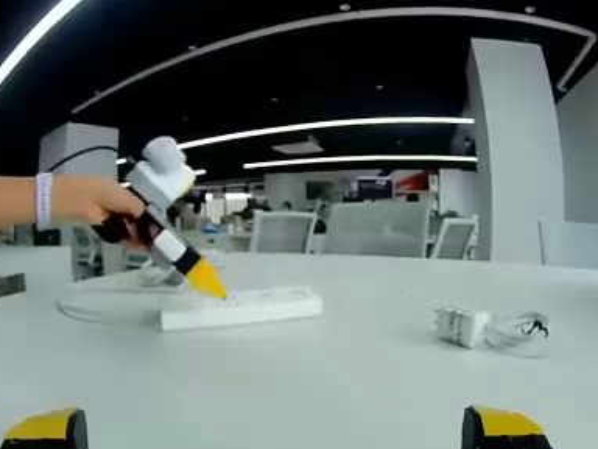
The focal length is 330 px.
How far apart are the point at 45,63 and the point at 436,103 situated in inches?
186.35

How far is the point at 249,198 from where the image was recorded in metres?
4.817

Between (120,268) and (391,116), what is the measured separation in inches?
161.97

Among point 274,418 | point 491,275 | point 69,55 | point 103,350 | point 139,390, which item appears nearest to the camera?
point 274,418

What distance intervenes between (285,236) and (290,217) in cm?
12.4

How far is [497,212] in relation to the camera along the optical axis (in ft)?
7.674

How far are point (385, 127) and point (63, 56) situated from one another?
4.236 metres

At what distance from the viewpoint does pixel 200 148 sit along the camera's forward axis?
191.02 inches

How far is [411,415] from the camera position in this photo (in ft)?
0.599

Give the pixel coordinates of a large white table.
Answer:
(307, 413)

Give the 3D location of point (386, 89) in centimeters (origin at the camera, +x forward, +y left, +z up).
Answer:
(382.7, -111.5, 172.2)

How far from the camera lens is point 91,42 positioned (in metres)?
2.468

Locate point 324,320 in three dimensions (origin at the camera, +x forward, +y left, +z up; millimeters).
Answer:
(399, -33, -119)

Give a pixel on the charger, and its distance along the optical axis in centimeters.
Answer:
(463, 326), 29.2 centimeters

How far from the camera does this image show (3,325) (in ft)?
1.012

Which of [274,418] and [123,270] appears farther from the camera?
[123,270]

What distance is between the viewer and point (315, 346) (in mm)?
313

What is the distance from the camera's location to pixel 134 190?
0.345 m

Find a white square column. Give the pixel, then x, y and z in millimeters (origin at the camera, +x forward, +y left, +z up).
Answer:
(510, 156), at (2280, -1732, 616)

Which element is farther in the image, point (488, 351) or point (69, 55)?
point (69, 55)
